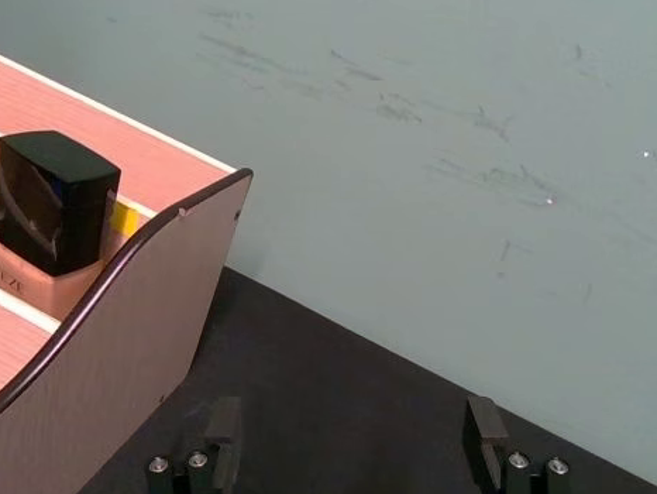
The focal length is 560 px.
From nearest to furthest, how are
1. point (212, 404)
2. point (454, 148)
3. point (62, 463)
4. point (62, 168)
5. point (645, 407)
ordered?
point (62, 168)
point (62, 463)
point (212, 404)
point (454, 148)
point (645, 407)

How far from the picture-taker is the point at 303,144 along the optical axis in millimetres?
405

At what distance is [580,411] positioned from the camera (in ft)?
1.367

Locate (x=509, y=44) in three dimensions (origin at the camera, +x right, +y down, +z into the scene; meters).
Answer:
(0.112, -0.126, 0.341)

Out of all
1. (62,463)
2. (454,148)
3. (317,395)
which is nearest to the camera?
(62,463)

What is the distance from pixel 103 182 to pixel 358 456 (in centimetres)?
21.5

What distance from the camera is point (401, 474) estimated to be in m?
0.323

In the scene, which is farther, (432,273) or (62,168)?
(432,273)

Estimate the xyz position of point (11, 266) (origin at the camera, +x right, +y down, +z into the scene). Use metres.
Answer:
(-0.119, 0.007, 0.207)

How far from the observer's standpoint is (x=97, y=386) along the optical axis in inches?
8.42

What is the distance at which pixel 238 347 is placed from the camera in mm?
362

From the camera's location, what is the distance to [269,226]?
43.8cm

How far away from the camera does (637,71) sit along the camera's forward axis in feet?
1.071

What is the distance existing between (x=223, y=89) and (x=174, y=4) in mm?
69

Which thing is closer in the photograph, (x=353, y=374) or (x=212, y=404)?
(x=212, y=404)

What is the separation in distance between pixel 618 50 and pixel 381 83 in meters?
0.144

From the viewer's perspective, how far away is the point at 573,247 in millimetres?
375

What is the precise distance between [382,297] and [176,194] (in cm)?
20.2

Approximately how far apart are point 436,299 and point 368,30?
0.198m

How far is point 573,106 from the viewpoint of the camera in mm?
343

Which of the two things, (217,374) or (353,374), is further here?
(353,374)

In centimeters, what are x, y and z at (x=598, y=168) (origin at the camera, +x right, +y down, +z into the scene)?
(17.2, -5.0, 35.2)

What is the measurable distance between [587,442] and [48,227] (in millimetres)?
405
